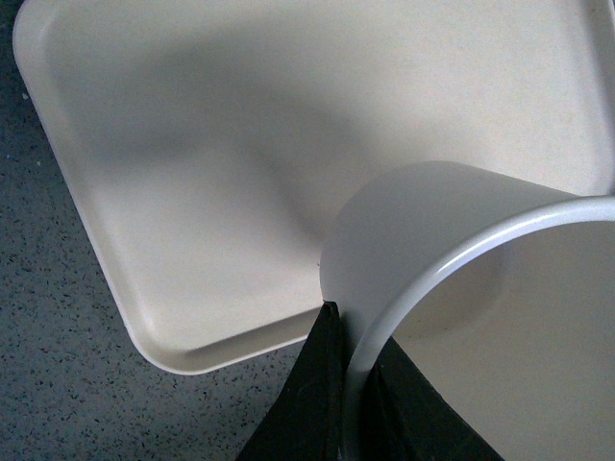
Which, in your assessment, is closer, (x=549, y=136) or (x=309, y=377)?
(x=309, y=377)

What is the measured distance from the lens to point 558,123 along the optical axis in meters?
0.22

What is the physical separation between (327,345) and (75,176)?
0.610 ft

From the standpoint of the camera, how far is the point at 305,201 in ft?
0.70

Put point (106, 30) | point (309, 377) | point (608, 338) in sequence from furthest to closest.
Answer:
point (106, 30) → point (608, 338) → point (309, 377)

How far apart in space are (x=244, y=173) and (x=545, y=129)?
6.76 inches

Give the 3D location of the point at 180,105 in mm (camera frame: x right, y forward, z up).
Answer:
(-69, 206, 71)

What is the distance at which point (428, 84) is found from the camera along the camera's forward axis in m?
0.21

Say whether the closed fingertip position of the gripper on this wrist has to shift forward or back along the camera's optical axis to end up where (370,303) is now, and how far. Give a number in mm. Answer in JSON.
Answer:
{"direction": "back", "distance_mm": 22}

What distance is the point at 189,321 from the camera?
8.46 inches

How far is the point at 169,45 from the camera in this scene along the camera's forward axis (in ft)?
0.67

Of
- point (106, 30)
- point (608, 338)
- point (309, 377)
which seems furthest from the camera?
point (106, 30)

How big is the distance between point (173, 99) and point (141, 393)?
0.544 feet

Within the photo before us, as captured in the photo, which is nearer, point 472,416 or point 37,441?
point 472,416

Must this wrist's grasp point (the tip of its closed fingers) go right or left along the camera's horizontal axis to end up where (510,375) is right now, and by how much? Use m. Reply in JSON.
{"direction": "right", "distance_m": 0.066}

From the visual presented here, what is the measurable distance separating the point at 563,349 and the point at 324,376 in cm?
10.4

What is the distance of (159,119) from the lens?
0.21 meters

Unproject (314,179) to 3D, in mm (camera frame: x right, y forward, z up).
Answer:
(4, 211, 31)

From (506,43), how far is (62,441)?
0.34 meters

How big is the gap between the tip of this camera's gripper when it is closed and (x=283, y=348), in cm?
12.7

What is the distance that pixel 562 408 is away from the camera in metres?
0.12

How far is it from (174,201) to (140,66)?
0.07 metres

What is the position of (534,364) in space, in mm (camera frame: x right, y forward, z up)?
(81, 136, -46)

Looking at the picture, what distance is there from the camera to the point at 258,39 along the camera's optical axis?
0.20 meters

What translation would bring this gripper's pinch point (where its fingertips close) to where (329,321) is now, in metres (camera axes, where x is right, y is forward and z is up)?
(-0.004, -0.013, 0.002)

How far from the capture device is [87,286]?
0.21 m
